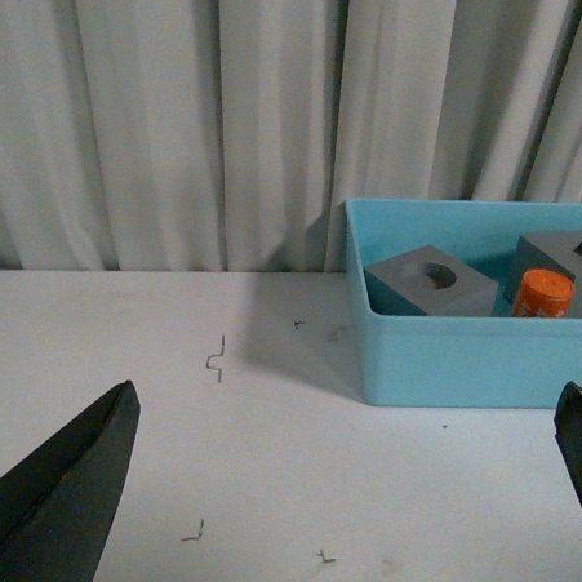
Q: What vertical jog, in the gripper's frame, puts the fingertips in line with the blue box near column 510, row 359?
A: Down 19.8 centimetres.
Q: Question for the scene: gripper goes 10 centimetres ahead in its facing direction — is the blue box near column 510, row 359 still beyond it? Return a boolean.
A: True
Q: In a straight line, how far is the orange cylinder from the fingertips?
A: 42.9 centimetres.
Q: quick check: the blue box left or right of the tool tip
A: Right.
